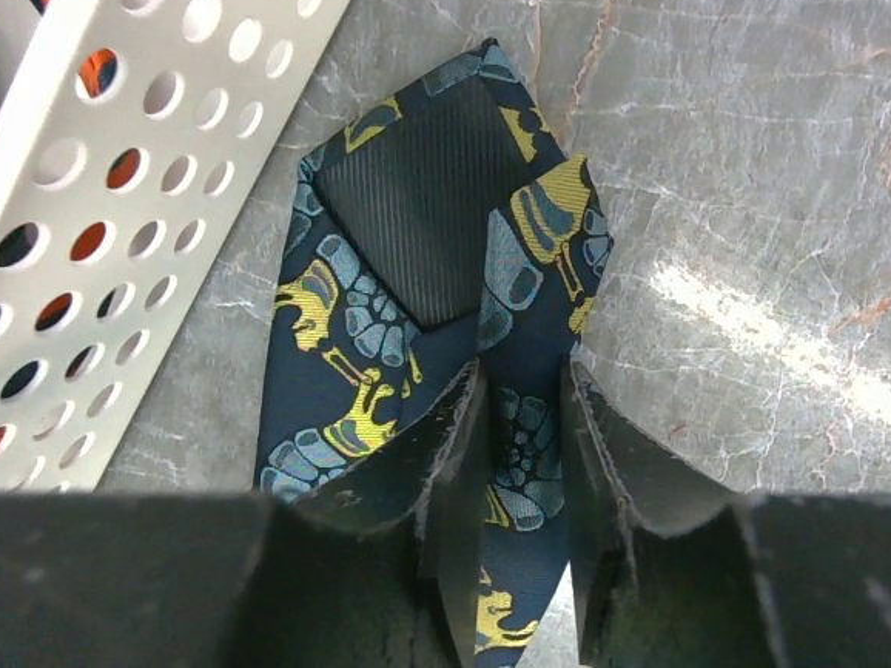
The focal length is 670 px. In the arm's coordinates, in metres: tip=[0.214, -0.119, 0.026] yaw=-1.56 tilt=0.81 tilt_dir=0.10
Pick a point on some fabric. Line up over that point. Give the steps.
Fabric: pixel (446, 201)
Spot straight below the gripper: (524, 374)
Offset right in the picture ≈ -0.020 m
Offset up in the picture ≈ 0.039 m
Picture right, in the arm's axes = (cos(yaw), sin(yaw)) = (cos(-1.56), sin(-1.56)) = (0.011, -1.000)
Picture up, in the arm's axes = (-sin(yaw), cos(yaw)) = (1.000, 0.011)
Move = offset right × picture right + offset up × picture up = -0.020 × (0.011, -1.000) + 0.039 × (1.000, 0.011) = (0.039, 0.020) m
Goal = tip + move = (0.214, -0.119) + (0.039, 0.020) = (0.253, -0.099) m
Distance to move = √(0.039² + 0.020²) = 0.044 m
Lined up to begin with (within 0.02 m)? 0.044 ≥ 0.02, so no
